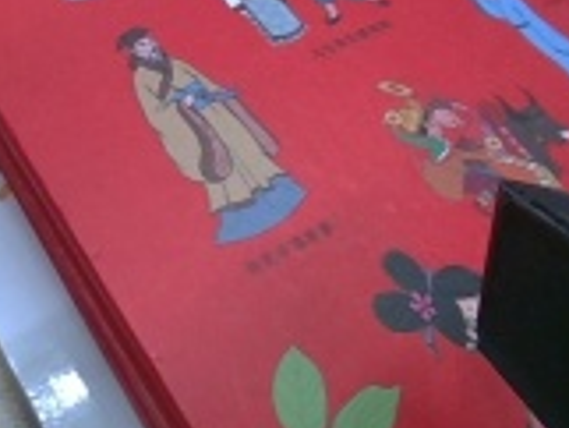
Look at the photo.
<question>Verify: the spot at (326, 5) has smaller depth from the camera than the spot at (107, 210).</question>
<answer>no</answer>
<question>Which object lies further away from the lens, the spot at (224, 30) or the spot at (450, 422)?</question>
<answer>the spot at (224, 30)</answer>
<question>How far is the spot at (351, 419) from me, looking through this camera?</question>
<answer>approximately 105 mm</answer>
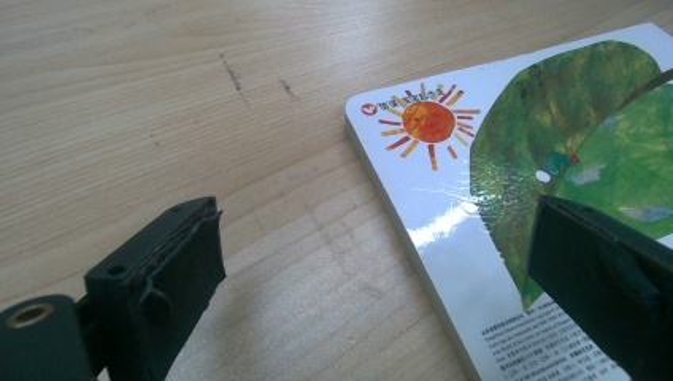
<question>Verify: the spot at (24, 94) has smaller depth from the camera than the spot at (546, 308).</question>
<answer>no</answer>
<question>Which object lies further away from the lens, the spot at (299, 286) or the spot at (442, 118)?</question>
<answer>the spot at (442, 118)</answer>
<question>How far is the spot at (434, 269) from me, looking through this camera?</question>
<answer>approximately 113 mm</answer>
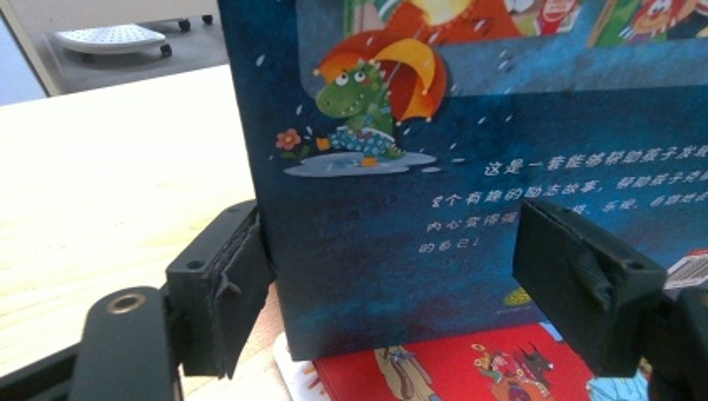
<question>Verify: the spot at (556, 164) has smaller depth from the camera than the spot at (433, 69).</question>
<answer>no</answer>
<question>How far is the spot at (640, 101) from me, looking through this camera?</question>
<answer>approximately 81 mm</answer>
